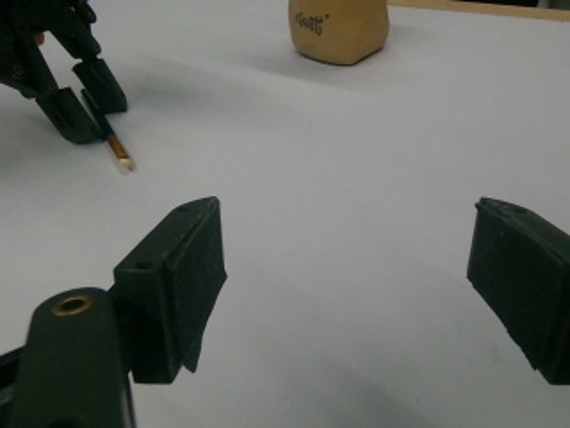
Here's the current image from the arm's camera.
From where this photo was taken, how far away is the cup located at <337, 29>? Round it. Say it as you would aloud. twenty-nine centimetres
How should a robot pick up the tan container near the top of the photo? Grip its sides gently and keep it upright
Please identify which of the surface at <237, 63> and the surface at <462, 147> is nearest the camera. the surface at <462, 147>
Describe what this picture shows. Open dark gripper jaws are in front of a pale tabletop, with another dark gripper holding a thin stick-like item at the upper left and a tan container with dark markings near the top.
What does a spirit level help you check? Whether a surface is level or upright
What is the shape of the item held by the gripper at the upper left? Long and thin, like a stick
